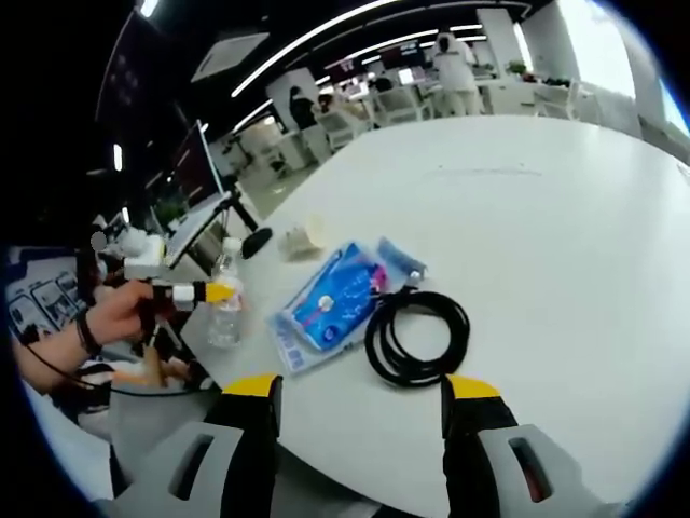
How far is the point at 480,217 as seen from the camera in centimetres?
31.8

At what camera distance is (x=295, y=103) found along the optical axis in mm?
2695

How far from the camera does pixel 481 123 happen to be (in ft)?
2.088

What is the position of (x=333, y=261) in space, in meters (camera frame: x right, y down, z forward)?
(-0.033, -0.011, 0.340)

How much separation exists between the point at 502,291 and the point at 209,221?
63.8cm

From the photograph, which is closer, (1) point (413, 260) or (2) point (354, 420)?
(2) point (354, 420)

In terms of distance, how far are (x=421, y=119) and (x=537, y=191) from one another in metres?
2.598

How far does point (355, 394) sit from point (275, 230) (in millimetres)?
489

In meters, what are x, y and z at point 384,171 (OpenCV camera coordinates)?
(0.077, -0.266, 0.576)

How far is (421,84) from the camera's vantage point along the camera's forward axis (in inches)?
91.43

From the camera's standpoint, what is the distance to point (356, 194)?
53.2cm

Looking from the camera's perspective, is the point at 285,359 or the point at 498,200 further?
the point at 498,200

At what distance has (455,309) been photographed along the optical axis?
22.3cm

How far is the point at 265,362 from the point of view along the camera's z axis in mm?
289

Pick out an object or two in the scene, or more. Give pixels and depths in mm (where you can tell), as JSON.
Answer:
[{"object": "blue tissue pack", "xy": [328, 302], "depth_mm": 288}, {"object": "black coiled cable", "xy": [417, 336]}]

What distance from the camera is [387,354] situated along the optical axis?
0.222 m

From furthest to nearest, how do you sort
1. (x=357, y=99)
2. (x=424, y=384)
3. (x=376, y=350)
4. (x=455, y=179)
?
1. (x=357, y=99)
2. (x=455, y=179)
3. (x=376, y=350)
4. (x=424, y=384)

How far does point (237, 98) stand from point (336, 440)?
5686 mm
